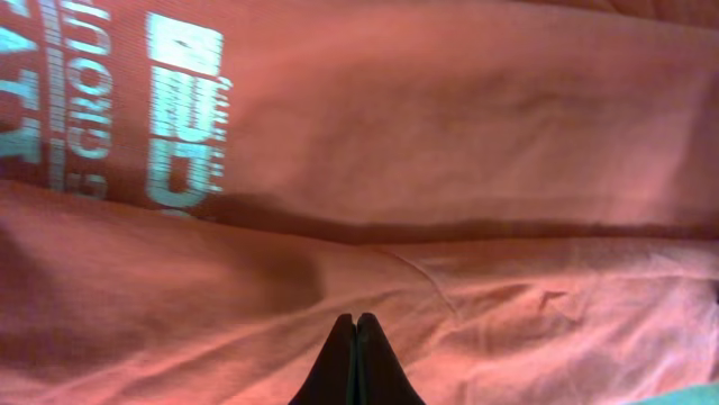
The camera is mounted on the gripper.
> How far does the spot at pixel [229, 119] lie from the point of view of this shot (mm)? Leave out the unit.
101
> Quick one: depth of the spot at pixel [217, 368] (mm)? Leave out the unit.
106
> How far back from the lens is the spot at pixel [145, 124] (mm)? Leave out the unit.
92
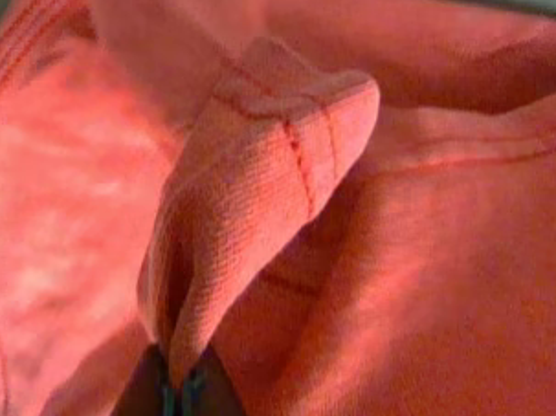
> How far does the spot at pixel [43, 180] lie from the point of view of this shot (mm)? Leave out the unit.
177
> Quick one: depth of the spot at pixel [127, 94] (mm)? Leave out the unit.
169
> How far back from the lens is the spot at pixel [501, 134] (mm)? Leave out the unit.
192
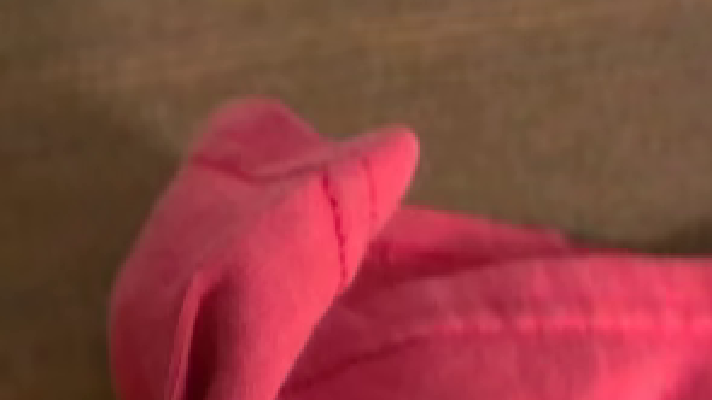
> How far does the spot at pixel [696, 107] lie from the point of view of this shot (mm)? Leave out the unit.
186
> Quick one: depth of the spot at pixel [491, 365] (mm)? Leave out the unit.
157
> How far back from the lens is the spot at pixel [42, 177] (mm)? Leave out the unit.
149
